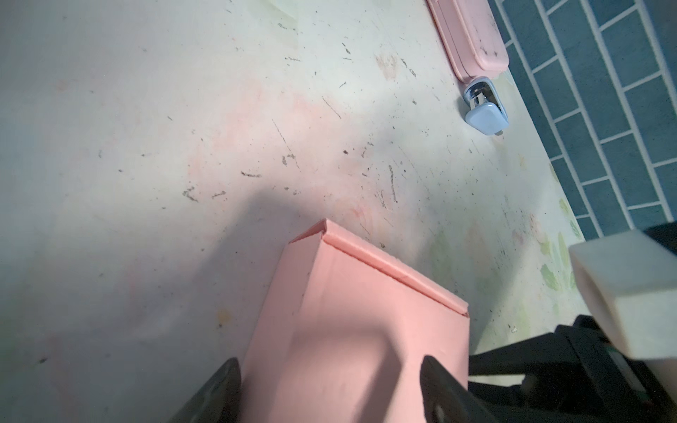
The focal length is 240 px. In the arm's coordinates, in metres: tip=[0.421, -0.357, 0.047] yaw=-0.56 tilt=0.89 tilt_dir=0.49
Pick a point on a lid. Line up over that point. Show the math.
Lid: at (366, 311)
Going straight down, the gripper lands at: (327, 368)
Error right in the picture ≈ 0.014 m
Error up in the picture ≈ 0.019 m
Picture right, in the arm's axes = (cos(yaw), sin(yaw)) = (cos(-0.56), sin(-0.56)) = (0.847, -0.531)
Picture up, in the arm's axes = (-sin(yaw), cos(yaw)) = (0.531, 0.847)
Move = error right × picture right + error up × picture up = 0.014 × (0.847, -0.531) + 0.019 × (0.531, 0.847) = (0.022, 0.009) m
Goal = tip + move = (0.421, -0.357) + (0.022, 0.009) = (0.443, -0.348) m
Distance to move = √(0.022² + 0.009²) = 0.024 m
Already lined up (within 0.02 m)? 0.024 ≥ 0.02, so no
